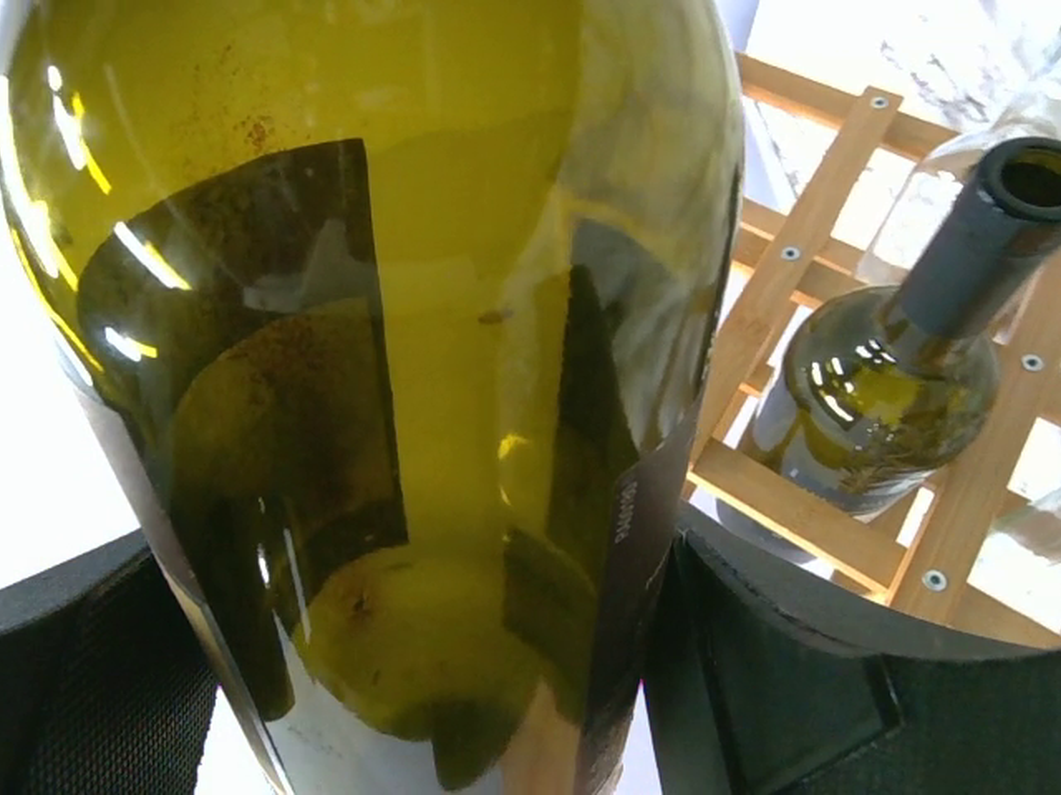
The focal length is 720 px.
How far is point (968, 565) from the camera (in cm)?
26.0
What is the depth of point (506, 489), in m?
0.067
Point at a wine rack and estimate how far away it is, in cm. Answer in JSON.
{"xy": [793, 260], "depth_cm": 32.5}
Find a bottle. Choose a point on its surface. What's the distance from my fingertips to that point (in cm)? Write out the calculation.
Where the fingertips would meet: at (435, 497), depth ~ 14.9 cm
Bottle: at (373, 206), depth ~ 5.5 cm
Forward = object depth - fingertip depth = 5.5 - 14.9 = -9.4 cm
Right of the fingertips ~ 0.0 cm
Down from the fingertips ~ -3.4 cm
Straight-line distance = sqrt(forward**2 + right**2 + down**2) = sqrt((-9.4)**2 + 0.0**2 + (-3.4)**2) = 10.0 cm
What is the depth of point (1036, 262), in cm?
19.2
